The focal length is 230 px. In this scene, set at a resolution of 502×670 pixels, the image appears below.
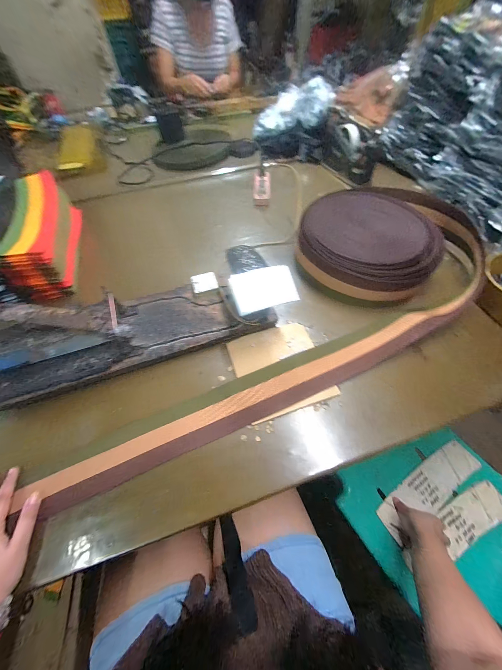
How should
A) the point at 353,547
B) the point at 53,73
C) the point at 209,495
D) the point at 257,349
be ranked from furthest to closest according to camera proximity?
the point at 53,73 → the point at 353,547 → the point at 257,349 → the point at 209,495

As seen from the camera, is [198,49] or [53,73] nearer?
[53,73]

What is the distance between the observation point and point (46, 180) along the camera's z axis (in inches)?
22.42

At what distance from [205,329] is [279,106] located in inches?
36.28

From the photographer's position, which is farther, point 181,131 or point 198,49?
point 198,49

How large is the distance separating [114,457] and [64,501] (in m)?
0.076

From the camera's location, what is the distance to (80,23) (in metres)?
1.066

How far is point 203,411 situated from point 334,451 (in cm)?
22.0

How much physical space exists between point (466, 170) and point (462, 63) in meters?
0.231

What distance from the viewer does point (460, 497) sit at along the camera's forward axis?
58.2 cm

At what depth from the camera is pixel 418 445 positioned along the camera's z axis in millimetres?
628

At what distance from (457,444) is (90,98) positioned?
220.1 centimetres

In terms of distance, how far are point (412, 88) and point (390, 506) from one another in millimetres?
1141

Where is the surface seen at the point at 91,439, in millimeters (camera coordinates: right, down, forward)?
(-260, 171, 377)

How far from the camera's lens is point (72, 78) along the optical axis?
3.838ft

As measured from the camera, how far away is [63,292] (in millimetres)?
512

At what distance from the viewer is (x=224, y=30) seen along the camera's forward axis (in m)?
1.277

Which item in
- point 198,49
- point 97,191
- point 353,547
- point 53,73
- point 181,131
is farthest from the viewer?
point 198,49

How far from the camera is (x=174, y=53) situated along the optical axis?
1295mm

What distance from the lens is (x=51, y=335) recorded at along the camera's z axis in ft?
1.351

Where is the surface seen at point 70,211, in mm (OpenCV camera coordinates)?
(-477, -327, 611)

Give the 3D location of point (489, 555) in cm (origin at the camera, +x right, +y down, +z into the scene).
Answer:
(54.9, 50.6, 53.2)

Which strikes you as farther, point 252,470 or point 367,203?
point 367,203
